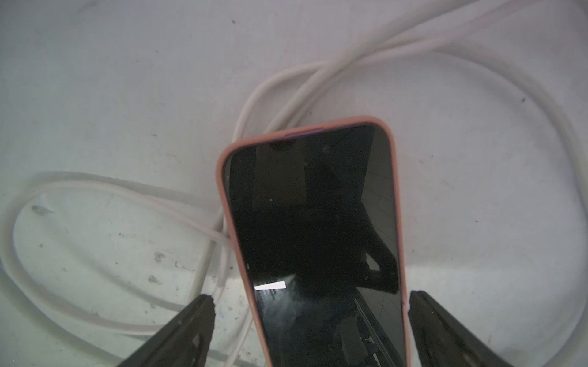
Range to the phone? approx. 3 inches
